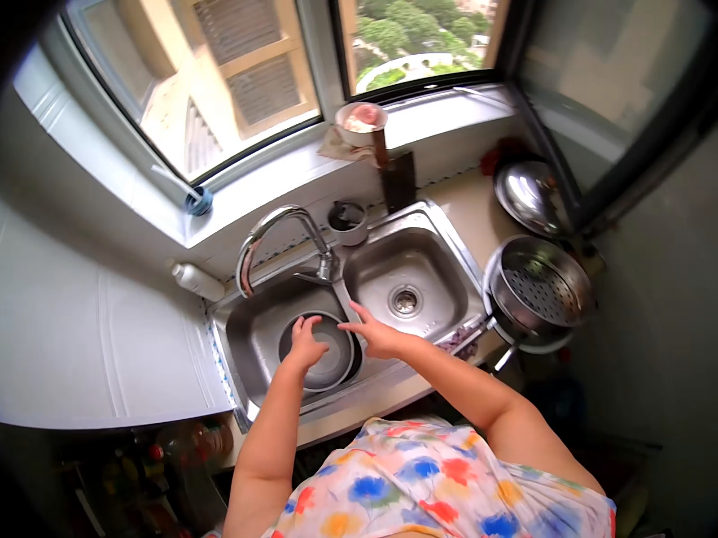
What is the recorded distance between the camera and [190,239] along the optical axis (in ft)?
1.994

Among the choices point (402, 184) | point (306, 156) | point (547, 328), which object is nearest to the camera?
point (547, 328)

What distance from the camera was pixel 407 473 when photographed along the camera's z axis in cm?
25.1

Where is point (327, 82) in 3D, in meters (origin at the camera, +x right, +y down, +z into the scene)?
(-0.080, -0.421, 0.516)

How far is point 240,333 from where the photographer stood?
0.897 m

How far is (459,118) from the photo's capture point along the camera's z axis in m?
0.637

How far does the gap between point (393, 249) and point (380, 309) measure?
0.675 feet

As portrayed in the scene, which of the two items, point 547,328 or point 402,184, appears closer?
point 547,328

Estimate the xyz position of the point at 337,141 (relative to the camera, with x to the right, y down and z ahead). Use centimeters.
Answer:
(-6.0, -32.0, 63.7)

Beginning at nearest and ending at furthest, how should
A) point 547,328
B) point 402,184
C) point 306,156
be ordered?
point 547,328
point 306,156
point 402,184

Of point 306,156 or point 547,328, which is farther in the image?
point 306,156

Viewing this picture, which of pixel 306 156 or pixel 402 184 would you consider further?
pixel 402 184

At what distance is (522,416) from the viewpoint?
0.296 m

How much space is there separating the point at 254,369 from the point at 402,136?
0.852m

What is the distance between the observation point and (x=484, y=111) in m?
0.640

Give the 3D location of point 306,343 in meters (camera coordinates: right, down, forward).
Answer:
(-0.103, 0.145, 0.520)

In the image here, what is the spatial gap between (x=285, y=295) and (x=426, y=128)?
2.241 feet

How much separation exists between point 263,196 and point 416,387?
0.590 meters

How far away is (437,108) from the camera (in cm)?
67.5

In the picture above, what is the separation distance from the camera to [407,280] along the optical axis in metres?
0.879

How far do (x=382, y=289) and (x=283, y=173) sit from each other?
46.7 centimetres

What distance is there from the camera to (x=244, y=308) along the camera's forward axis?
940 millimetres

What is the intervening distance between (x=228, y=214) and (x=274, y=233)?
0.200 m
